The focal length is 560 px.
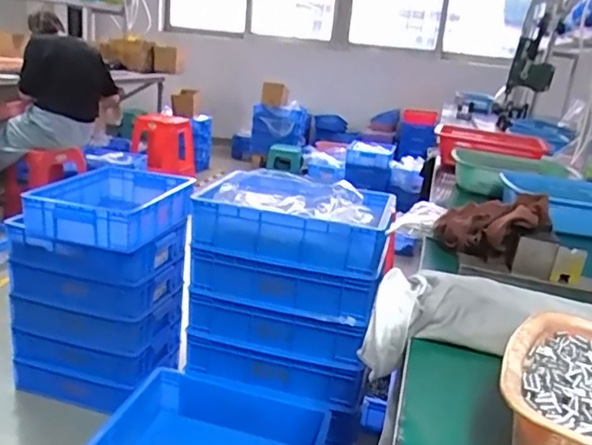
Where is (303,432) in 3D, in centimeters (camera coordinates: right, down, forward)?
(1.6, 45.1, 121.1)

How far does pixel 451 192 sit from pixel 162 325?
2.882 feet

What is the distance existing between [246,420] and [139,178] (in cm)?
81.5

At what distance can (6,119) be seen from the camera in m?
2.578

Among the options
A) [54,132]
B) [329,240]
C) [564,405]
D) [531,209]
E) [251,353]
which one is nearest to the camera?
[564,405]

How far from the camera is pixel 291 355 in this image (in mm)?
1197

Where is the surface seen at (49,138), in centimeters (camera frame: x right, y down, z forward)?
(-111.3, -37.9, 254.4)

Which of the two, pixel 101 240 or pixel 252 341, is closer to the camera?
pixel 252 341

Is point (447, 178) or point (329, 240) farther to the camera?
point (447, 178)

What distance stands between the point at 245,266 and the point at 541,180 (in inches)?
25.22

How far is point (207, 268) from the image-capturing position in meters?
1.179

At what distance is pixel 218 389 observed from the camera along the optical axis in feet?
4.120

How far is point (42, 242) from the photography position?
144.6 centimetres

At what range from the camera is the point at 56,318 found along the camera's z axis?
147.7 cm

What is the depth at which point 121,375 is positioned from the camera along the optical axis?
148.0cm

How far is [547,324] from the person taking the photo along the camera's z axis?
0.535 metres

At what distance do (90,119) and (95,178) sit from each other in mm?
1055

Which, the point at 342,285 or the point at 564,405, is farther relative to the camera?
the point at 342,285

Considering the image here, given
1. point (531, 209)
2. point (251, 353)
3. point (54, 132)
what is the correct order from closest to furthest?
point (531, 209) → point (251, 353) → point (54, 132)

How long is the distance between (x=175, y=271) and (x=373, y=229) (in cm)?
74.0

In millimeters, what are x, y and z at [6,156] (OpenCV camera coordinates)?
(-1303, -299, 2536)

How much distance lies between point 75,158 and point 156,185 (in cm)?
109.7

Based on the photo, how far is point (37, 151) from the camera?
8.311 ft
